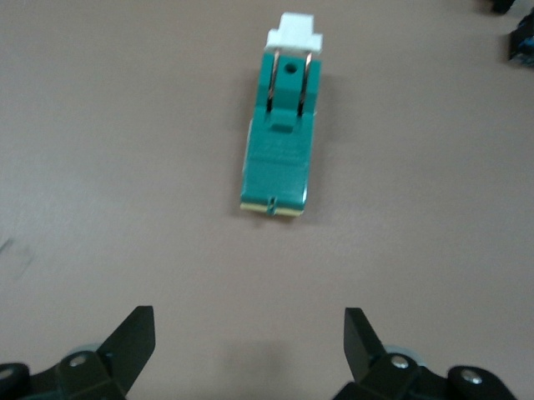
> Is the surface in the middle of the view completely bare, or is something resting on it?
The surface is not bare, as a teal and white object is resting on it.
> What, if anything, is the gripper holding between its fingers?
The gripper is not holding anything.
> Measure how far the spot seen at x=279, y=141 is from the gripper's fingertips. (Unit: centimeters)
12.1 cm
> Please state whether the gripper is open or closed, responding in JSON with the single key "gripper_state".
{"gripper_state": "open"}
